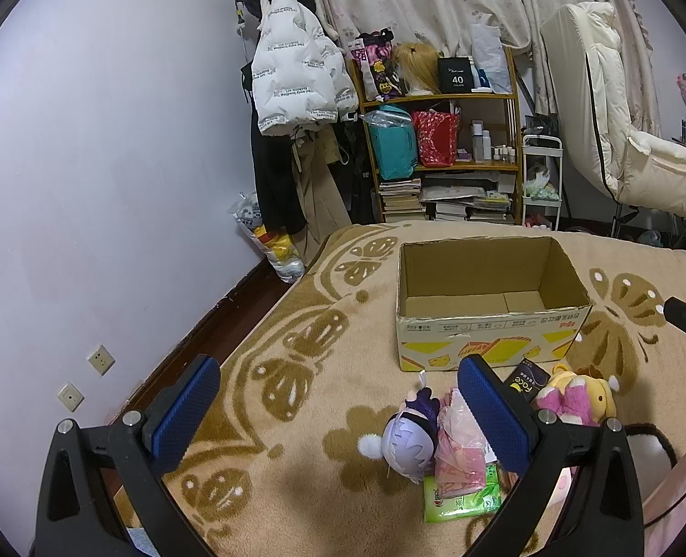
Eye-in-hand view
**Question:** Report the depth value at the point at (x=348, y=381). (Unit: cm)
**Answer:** 36.0 cm.

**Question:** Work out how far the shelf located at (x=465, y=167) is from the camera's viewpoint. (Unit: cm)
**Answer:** 107.7 cm.

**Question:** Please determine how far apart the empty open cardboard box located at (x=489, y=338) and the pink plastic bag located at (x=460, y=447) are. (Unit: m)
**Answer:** 0.125 m.

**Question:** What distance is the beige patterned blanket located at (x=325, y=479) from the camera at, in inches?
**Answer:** 9.8 in.

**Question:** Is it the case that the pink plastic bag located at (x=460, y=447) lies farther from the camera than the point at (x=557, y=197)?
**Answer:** No.

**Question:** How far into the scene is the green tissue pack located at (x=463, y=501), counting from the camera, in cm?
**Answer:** 18.0 cm.

